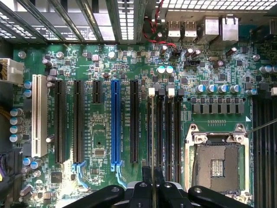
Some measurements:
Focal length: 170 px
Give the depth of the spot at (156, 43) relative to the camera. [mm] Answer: Estimated at 197 millimeters.
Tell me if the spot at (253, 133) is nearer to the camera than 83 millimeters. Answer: No
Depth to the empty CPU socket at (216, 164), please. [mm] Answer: Estimated at 195 millimeters.
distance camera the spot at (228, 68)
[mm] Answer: 200 millimeters from the camera.
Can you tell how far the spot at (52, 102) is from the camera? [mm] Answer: Looks like 190 millimeters.
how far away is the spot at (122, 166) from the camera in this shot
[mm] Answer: The depth is 192 millimeters.
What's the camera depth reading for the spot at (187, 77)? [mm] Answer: The depth is 198 millimeters.
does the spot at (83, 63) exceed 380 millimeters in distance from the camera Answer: No
